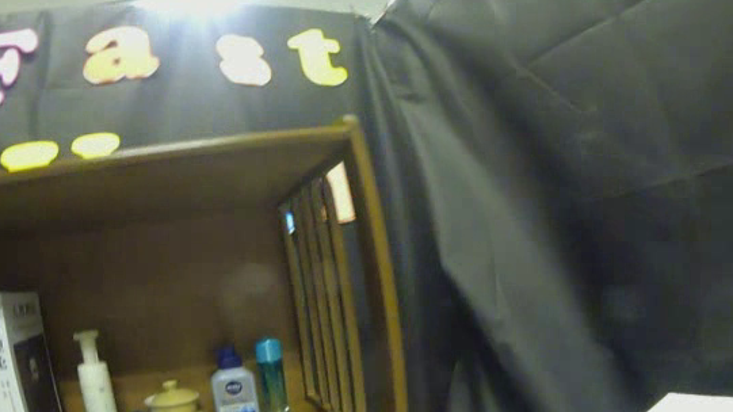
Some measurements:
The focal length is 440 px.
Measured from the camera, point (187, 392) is 53.6 cm away.
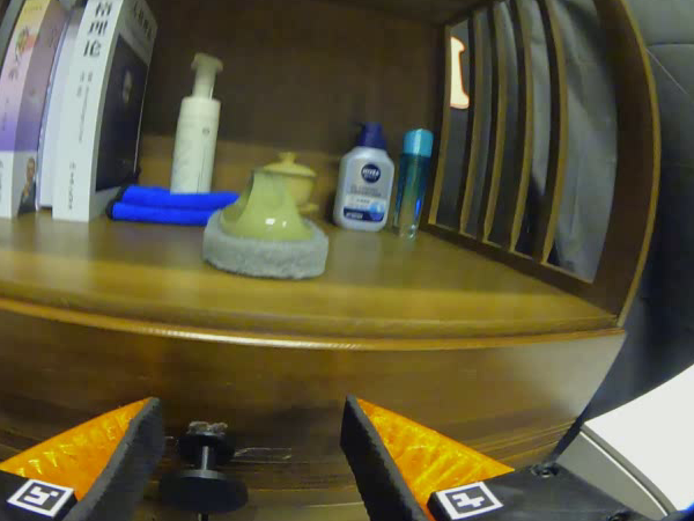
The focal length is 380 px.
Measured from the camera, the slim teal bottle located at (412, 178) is 43.4 cm away.
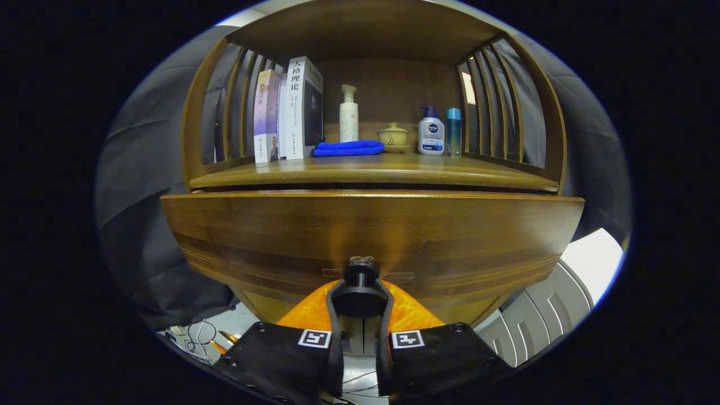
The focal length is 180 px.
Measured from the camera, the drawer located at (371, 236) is 14.1 cm away.
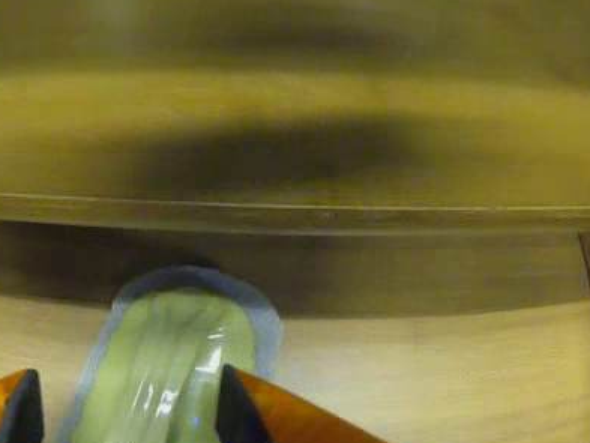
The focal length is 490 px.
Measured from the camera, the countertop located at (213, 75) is 13.7 cm away.
